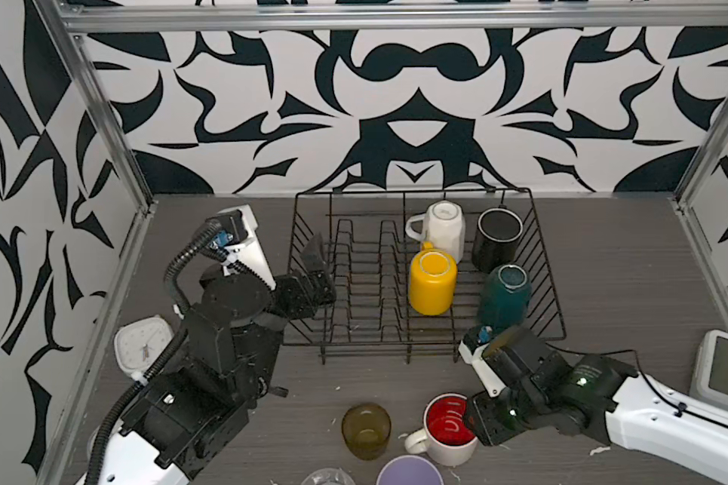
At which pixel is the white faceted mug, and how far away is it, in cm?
(443, 222), 101.2 cm
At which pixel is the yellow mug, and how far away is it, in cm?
(433, 271), 95.8 cm
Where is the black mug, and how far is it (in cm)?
(499, 231), 101.8 cm
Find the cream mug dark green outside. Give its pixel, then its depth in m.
(508, 286), 0.921 m
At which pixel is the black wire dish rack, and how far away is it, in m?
(427, 266), 0.960 m
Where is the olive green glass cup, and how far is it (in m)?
(366, 429), 0.895 m
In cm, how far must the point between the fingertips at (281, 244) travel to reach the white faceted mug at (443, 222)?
39.3
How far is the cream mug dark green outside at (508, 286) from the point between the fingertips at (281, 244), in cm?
39.8
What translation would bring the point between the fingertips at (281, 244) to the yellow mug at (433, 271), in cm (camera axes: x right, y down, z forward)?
20.3, 4.0, 26.4
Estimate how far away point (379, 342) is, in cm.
97.3
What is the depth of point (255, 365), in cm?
52.1
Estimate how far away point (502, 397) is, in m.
0.724
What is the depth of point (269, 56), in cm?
103.1
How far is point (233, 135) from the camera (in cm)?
115.0
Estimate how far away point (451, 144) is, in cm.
118.0
